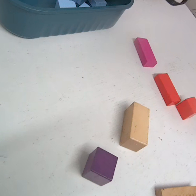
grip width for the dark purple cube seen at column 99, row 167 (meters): 0.035
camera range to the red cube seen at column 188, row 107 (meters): 0.382
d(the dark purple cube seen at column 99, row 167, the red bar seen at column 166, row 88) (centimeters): 21.1
